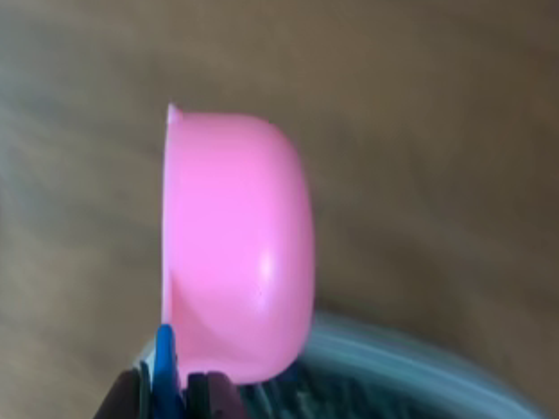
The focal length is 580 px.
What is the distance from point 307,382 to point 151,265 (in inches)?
3.55

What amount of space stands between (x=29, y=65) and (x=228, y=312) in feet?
0.725

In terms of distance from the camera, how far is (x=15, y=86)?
0.279m

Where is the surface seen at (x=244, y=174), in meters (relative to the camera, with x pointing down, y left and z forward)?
(-0.008, 0.008, 0.132)

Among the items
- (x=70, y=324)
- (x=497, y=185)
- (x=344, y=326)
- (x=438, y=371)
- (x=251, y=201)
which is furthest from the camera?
(x=497, y=185)

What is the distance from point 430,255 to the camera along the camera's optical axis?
11.80 inches

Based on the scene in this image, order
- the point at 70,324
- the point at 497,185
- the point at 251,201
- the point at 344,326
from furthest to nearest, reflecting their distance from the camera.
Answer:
the point at 497,185 > the point at 344,326 > the point at 70,324 > the point at 251,201

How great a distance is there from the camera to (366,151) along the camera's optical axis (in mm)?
303

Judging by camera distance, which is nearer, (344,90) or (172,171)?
(172,171)

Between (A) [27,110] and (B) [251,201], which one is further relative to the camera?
(A) [27,110]

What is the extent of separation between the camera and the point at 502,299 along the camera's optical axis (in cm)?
30.2

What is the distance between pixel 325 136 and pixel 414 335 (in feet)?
0.344

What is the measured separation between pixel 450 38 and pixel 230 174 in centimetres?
22.9

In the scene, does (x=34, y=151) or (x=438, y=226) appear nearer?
(x=34, y=151)

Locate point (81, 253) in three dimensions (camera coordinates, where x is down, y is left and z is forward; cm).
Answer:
(2.1, 9.6, 27.2)

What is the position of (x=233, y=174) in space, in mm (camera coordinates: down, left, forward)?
(-8, 11, 132)

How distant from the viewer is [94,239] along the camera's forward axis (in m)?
0.274

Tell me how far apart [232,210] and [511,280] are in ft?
0.709

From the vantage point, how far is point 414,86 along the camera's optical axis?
313mm

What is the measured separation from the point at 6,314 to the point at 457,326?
0.706 feet

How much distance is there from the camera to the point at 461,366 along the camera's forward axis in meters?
0.293

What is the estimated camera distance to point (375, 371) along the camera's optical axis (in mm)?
238

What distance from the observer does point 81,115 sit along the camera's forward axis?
283 mm
